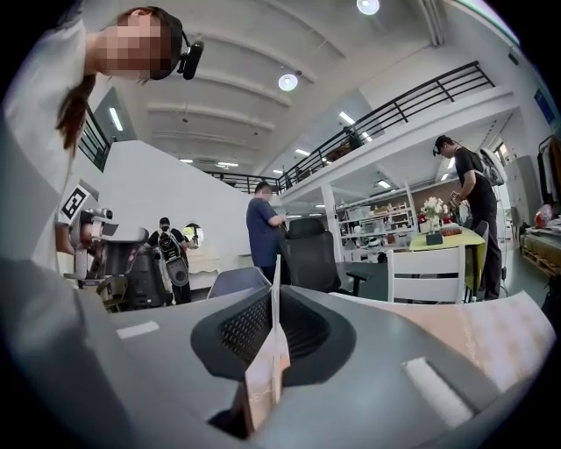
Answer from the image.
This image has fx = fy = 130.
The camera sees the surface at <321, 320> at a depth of 5.1in.
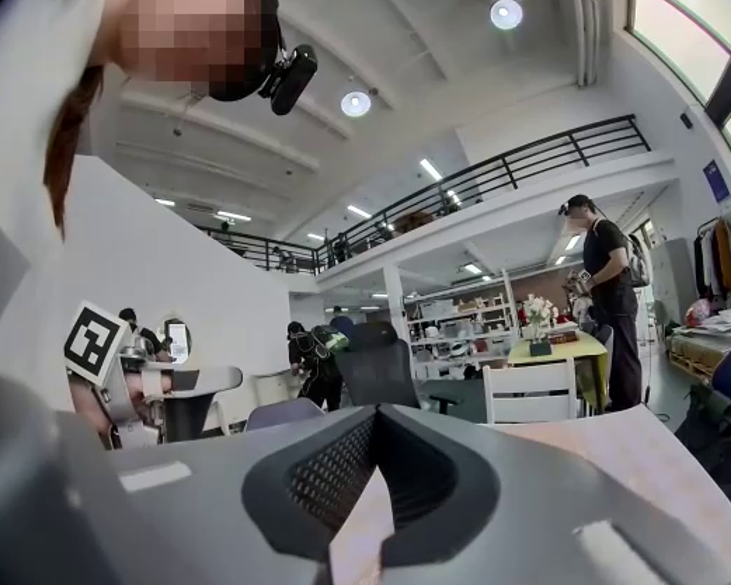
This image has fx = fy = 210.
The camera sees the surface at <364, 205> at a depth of 291.2in.
